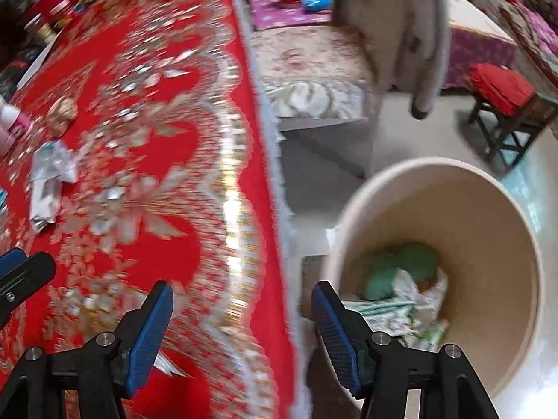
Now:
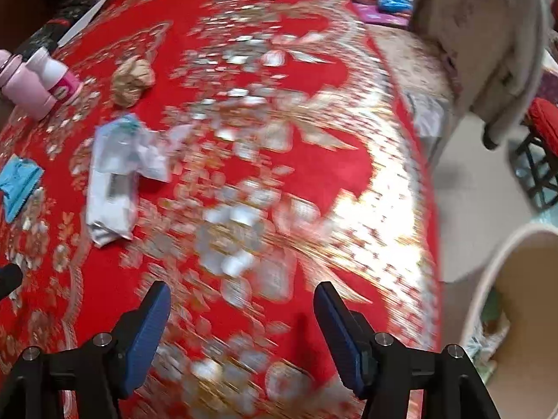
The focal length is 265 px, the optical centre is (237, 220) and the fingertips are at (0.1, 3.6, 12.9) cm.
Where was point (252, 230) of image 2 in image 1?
[118, 201]
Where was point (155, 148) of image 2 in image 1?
[70, 161]
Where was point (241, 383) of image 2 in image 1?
[110, 308]
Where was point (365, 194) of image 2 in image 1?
[191, 161]
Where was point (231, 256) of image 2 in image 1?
[106, 221]
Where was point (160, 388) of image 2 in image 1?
[68, 323]
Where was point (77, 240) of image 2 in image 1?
[27, 235]
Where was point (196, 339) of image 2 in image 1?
[86, 280]
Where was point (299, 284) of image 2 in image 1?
[141, 230]
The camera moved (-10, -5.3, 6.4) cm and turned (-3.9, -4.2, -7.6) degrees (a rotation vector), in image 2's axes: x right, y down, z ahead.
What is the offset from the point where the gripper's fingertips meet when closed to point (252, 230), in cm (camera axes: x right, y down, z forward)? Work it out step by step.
Match in image 1: (118, 201)
Lens distortion: too large to triangulate
Depth ≈ 17.1 cm
Right of the camera = (x − centre x) × depth ÷ focal length = (252 − 237) × 17.1 ÷ 265 = 1.0 cm
Down from the camera = (y − centre y) × depth ÷ focal length = (230 − 220) × 17.1 ÷ 265 = 0.6 cm
Offset = (right, down, depth) − fingertips = (1.0, 0.6, 17.1) − (0.1, 3.6, 12.9) = (0.9, -3.0, 4.2) cm
Would closing now pinch that exact spot? no
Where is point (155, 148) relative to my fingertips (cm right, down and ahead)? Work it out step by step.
Match in image 1: (70, 161)
Lens distortion: too large to triangulate
Depth ≈ 19.7 cm
Right of the camera ≈ -6.5 cm
Down from the camera ≈ -5.7 cm
Offset = (right, down, depth) − fingertips = (-6.5, -5.7, 19.7) − (0.1, 3.6, 12.9) = (-6.6, -9.3, 6.8) cm
Would closing now pinch that exact spot? no
